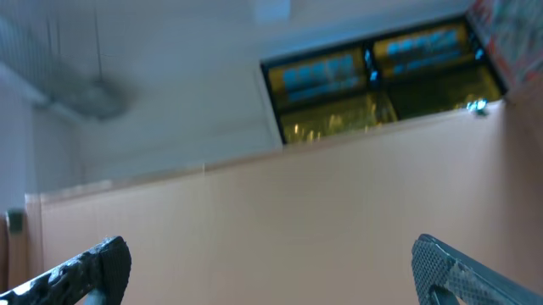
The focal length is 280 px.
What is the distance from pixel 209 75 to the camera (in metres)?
2.408

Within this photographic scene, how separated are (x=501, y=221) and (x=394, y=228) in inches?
13.55

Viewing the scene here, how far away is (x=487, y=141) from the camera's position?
885mm

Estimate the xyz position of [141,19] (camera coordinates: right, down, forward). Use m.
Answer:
(-1.113, -1.124, 2.305)

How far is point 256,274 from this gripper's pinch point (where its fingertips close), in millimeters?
732

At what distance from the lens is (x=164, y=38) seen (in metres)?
2.315

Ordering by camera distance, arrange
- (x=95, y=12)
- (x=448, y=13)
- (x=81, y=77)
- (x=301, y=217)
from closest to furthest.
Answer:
1. (x=301, y=217)
2. (x=81, y=77)
3. (x=95, y=12)
4. (x=448, y=13)

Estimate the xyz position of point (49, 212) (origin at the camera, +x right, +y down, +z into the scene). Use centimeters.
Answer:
(-62.0, 16.5, 75.5)

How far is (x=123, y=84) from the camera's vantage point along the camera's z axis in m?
2.320

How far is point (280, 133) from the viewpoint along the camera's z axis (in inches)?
91.38

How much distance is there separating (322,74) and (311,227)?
1.918 m

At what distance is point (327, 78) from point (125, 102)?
1.753m

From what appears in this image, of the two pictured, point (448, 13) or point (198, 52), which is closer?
point (198, 52)

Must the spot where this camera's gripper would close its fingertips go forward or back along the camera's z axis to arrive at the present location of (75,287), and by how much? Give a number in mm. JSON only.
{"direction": "back", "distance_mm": 26}

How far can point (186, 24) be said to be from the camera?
2343 millimetres

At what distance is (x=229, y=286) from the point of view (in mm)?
749

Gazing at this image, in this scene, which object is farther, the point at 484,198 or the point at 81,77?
the point at 81,77

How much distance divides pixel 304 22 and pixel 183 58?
1095 millimetres

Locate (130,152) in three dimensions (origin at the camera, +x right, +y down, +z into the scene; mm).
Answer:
(-1169, 0, 2244)

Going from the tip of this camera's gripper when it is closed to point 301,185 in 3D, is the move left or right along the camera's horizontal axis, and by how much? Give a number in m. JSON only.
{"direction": "right", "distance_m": 0.085}

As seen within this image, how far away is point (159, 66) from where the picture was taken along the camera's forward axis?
90.32 inches

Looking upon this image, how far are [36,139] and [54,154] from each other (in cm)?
16.4

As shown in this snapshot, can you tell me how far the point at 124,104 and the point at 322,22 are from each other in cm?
186.2

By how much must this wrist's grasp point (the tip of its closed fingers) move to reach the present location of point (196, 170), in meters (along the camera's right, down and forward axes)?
(-0.223, 0.018, 0.709)

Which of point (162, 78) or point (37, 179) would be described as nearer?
point (37, 179)

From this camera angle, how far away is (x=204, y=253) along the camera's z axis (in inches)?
30.01

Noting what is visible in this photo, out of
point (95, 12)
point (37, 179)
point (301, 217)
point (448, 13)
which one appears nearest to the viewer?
point (301, 217)
